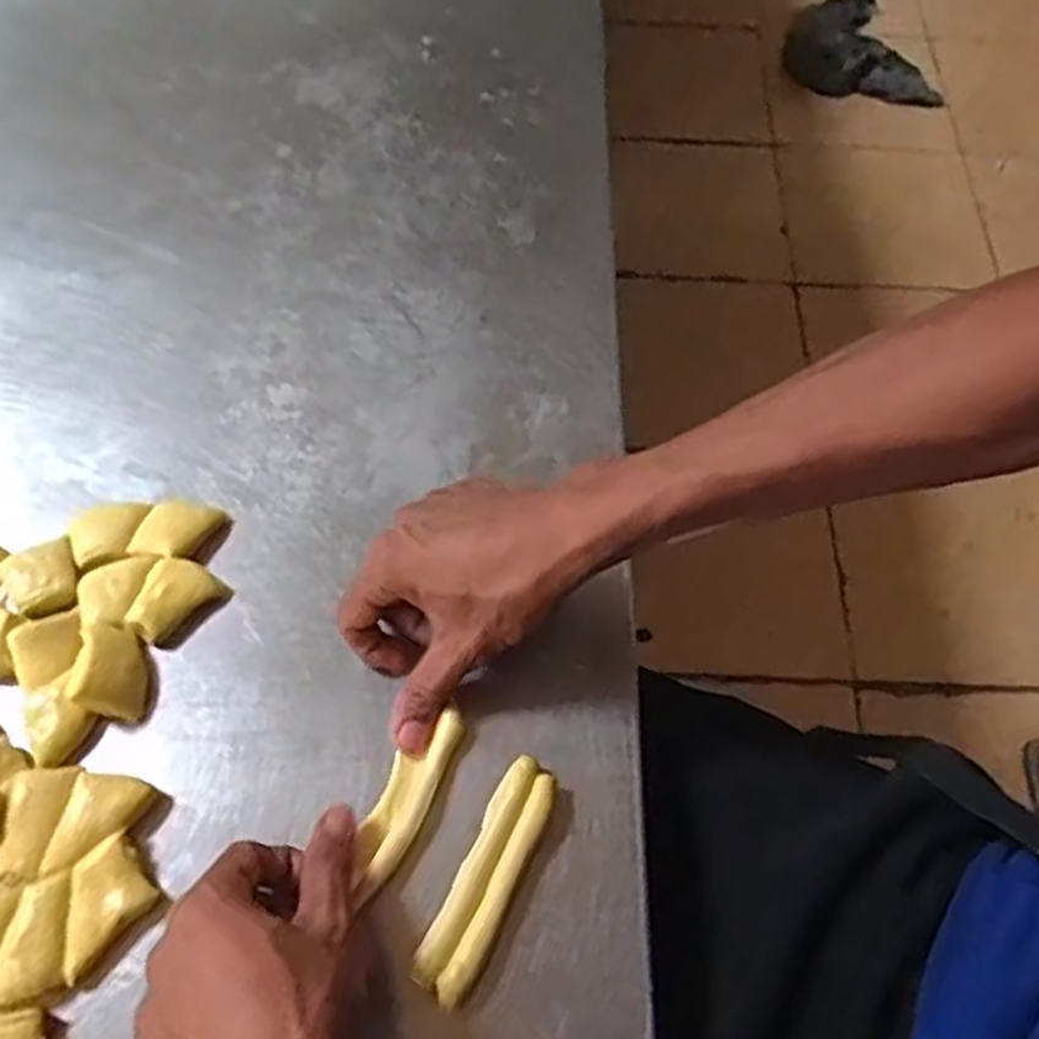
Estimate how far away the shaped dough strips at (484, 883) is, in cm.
41.1
